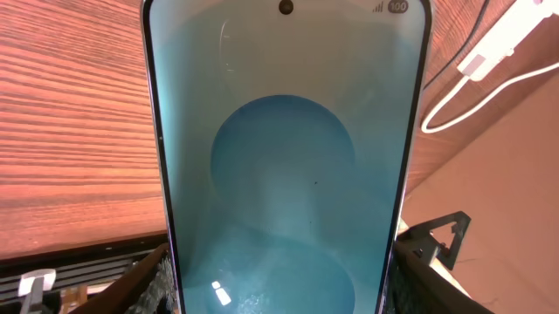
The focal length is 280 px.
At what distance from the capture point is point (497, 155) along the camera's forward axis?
0.74 meters

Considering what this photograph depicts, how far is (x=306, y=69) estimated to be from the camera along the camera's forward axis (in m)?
0.07

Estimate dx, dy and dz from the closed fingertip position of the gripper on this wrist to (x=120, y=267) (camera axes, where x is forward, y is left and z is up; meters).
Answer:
(0.247, 0.193, -0.100)

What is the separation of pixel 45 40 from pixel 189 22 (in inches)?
5.65

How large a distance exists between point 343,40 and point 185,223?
0.220 feet

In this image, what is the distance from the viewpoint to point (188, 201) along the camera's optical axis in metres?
0.08

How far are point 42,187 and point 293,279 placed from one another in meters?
0.24

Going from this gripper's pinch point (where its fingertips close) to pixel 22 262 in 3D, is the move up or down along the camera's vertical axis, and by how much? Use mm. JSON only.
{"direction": "down", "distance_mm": 68}

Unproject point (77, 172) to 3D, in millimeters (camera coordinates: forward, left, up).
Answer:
(230, 166, -12)

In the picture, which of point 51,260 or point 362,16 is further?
point 51,260

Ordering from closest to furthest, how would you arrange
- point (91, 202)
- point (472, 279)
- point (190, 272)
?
1. point (190, 272)
2. point (91, 202)
3. point (472, 279)

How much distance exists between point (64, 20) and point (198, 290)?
0.524 ft

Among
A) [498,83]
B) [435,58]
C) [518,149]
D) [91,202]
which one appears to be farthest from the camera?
[518,149]

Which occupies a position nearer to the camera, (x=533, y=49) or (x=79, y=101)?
(x=79, y=101)

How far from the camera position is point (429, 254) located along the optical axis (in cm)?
27.6

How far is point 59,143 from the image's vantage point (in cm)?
20.4

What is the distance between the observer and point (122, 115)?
0.21m

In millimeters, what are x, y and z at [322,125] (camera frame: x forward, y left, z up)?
(75, -11, 9)

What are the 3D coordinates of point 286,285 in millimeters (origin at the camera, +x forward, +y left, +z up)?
(93, -2, -42)

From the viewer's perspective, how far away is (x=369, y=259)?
0.09 meters

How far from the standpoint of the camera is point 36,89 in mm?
170

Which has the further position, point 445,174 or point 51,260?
point 445,174

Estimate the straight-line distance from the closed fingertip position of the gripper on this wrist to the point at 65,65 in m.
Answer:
0.17

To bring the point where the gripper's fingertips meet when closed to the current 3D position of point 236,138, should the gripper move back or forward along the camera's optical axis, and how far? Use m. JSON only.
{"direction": "back", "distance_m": 0.020}

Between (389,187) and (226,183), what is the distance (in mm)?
47

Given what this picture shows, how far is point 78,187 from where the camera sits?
24.2cm
